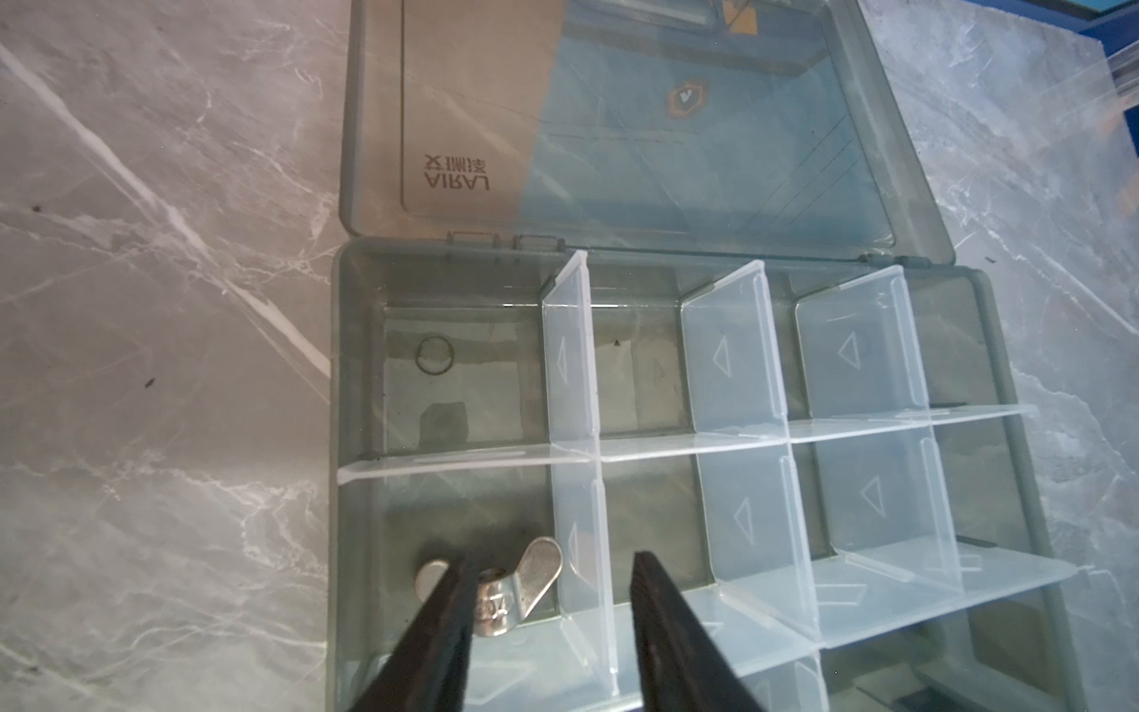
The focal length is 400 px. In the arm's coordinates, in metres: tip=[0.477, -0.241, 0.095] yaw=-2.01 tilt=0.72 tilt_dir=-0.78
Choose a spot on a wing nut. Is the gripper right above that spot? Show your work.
Wing nut: at (517, 591)
Spot straight below the gripper: (500, 520)
Error right in the picture ≈ 0.003 m
Error up in the picture ≈ -0.020 m
Picture right, in the arm's axes = (cos(yaw), sin(yaw)) = (cos(-2.01), sin(-2.01)) = (-0.425, -0.905)
Picture up, in the arm's axes = (-sin(yaw), cos(yaw)) = (0.905, -0.425)
Move = error right × picture right + error up × picture up = 0.003 × (-0.425, -0.905) + (-0.020) × (0.905, -0.425) = (-0.019, 0.006) m
New position = tip + move = (0.477, -0.241) + (-0.019, 0.006) = (0.458, -0.235) m
Length of the move = √((-0.019)² + 0.006²) = 0.01992 m
Lined up (within 0.02 m)? 0.01992 < 0.02, so yes
